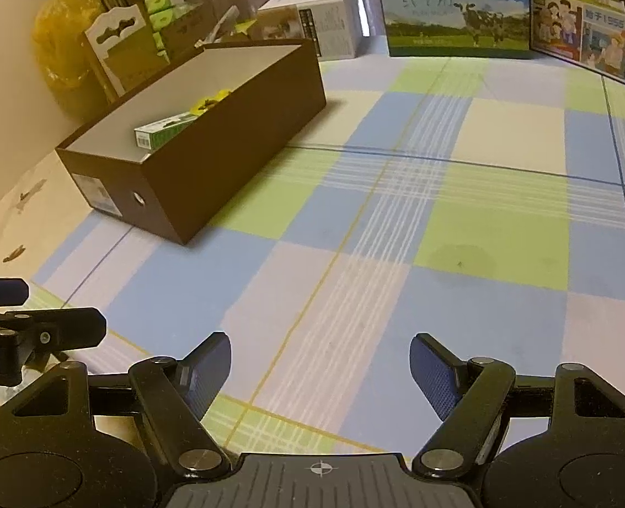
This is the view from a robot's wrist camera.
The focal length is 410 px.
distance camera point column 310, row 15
about 0.699 meters

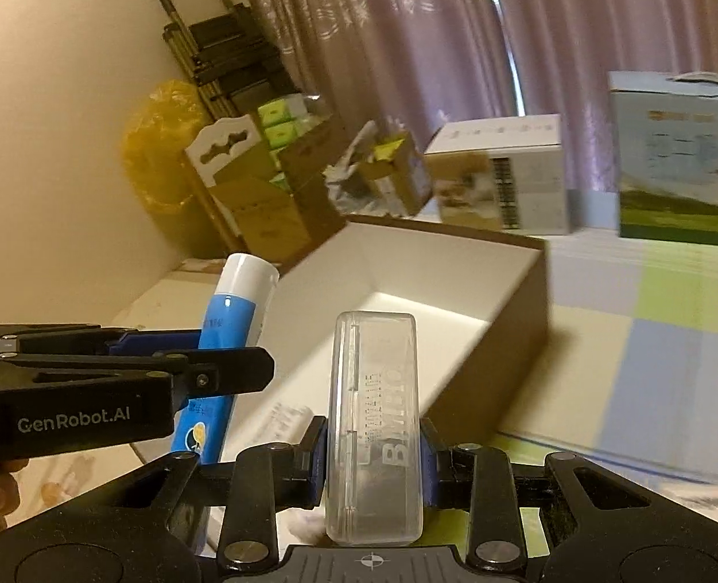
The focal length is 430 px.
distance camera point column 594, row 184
about 1.340 meters

